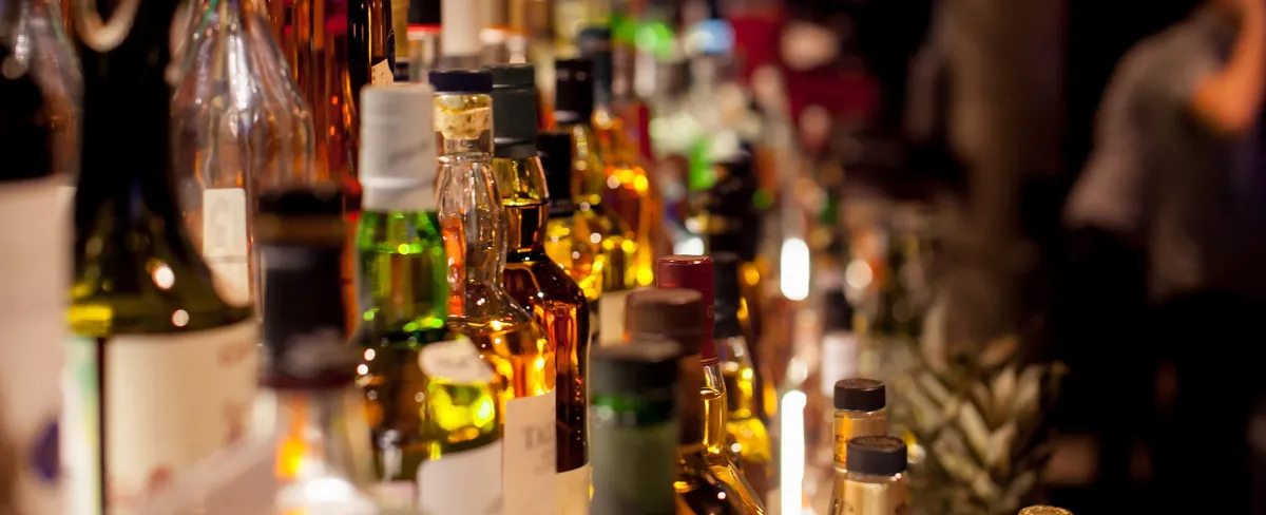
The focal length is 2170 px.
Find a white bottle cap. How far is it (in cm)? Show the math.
Position in the image: (398, 147)
Opposite edges: (397, 83), (399, 210)
Size in pixels = √((399 - 397)² + (210 - 83)²) = 127 px
Real size ≈ 5.4 cm
Depth = focal length · real size / size in pixels = 2170 · 5.4 / 127 = 92.3 cm
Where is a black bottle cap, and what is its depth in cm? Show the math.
Position in the image: (635, 368)
Opposite edges: (589, 375), (676, 364)
Size in pixels = √((676 - 589)² + (375 - 364)²) = 88 px
Real size ≈ 3.5 cm
Depth = focal length · real size / size in pixels = 2170 · 3.5 / 88 = 86.3 cm
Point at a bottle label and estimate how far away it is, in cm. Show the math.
Position in the image: (227, 243)
Opposite edges: (219, 188), (234, 304)
Size in pixels = √((234 - 219)² + (304 - 188)²) = 117 px
Real size ≈ 5.6 cm
Depth = focal length · real size / size in pixels = 2170 · 5.6 / 117 = 103.9 cm
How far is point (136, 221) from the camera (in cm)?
88.9
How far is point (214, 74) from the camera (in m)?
1.112
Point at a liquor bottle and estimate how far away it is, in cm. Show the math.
Position in the image: (593, 189)
Opposite edges: (564, 59), (622, 330)
Size in pixels = √((622 - 564)² + (330 - 59)²) = 277 px
Real size ≈ 17.0 cm
Depth = focal length · real size / size in pixels = 2170 · 17.0 / 277 = 133.2 cm
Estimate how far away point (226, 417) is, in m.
0.882
